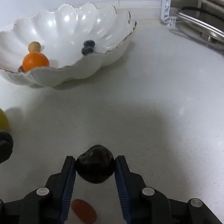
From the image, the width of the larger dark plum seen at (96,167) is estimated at 29 millimetres.
